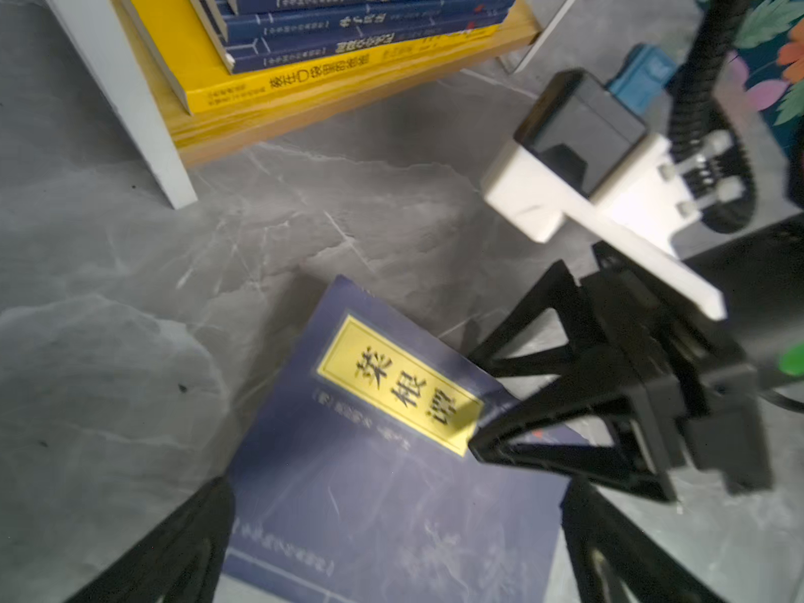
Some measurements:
To place a caption next to the yellow book inside the gap between the yellow book and the gripper, should it sit to the left or right of the yellow book?
[1] right
[2] left
Answer: [1]
From the camera's own point of view, is the yellow book toward its left or right?
[1] right
[2] left
Answer: [2]
